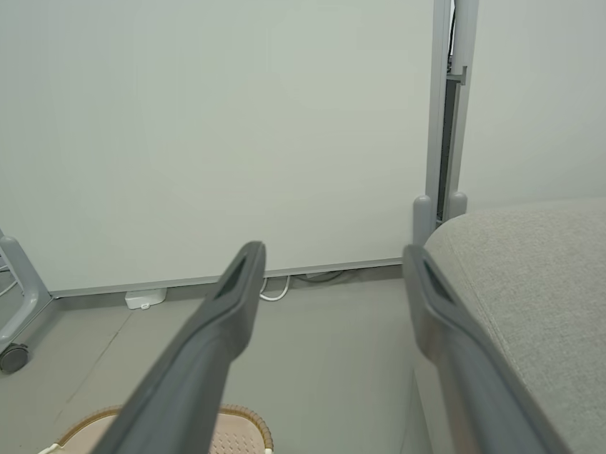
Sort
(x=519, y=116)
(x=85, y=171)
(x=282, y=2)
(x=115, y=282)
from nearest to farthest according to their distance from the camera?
(x=282, y=2) → (x=519, y=116) → (x=85, y=171) → (x=115, y=282)

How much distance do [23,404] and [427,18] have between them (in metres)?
1.067

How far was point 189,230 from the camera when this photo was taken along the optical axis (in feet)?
2.684

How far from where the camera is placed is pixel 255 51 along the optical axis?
634mm

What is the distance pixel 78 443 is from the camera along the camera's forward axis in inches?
18.62

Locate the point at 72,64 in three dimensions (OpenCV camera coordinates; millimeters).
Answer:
(-413, -292, 656)

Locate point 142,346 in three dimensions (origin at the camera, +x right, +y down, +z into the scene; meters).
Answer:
(-0.361, 0.271, 0.809)

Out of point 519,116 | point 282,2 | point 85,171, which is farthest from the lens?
point 85,171

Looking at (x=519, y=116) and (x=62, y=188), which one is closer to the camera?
(x=519, y=116)

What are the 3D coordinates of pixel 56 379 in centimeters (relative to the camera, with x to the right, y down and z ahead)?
(-52.3, 32.4, 76.0)

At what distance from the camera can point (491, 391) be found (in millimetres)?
58

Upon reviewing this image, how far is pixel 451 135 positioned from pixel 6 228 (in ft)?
3.294

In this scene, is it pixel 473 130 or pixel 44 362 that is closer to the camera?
pixel 473 130

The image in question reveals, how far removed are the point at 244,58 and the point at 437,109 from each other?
0.375 meters

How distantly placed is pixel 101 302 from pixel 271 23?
82.2 cm

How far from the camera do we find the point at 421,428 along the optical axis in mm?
548

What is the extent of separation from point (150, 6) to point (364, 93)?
1.290 feet

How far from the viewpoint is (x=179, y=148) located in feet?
2.374

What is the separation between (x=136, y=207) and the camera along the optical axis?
793 mm

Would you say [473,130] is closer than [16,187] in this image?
Yes

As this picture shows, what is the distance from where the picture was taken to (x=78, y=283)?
90.1cm

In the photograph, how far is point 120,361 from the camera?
0.781 m

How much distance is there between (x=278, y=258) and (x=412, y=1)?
1.931ft
